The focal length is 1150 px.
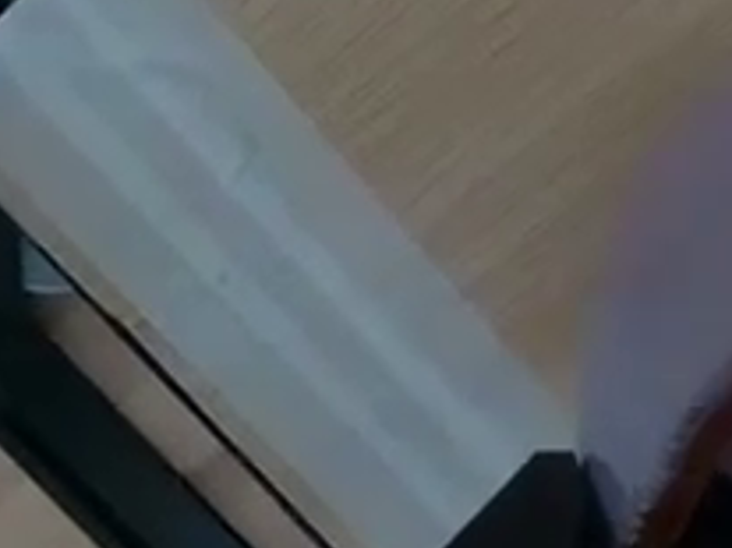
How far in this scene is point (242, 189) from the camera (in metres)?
0.192

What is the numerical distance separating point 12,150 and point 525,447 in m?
0.098

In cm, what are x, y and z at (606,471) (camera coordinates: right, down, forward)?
(2.0, 1.6, 9.2)

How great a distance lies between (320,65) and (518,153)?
1.35 inches

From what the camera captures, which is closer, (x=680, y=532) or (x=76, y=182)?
(x=680, y=532)

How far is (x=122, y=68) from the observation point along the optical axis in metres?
0.191

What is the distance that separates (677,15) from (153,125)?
0.085m

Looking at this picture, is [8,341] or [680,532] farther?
[8,341]

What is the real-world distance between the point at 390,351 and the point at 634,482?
11.0 cm

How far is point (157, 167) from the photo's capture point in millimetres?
194

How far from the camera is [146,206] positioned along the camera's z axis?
0.195 m

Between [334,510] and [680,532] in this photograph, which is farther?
[334,510]

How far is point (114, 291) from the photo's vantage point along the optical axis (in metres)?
0.199

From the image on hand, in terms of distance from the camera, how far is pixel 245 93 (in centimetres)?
18.9

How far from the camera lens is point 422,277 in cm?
19.1

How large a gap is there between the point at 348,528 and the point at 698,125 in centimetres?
9.1

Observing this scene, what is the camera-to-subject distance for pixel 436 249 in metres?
0.189

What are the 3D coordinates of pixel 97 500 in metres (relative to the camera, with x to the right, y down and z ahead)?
(-0.080, 0.069, 0.360)

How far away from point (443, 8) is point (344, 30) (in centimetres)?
1.6

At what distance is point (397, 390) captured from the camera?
0.642 feet

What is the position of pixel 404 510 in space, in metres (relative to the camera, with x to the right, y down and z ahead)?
(0.007, 0.041, 0.200)
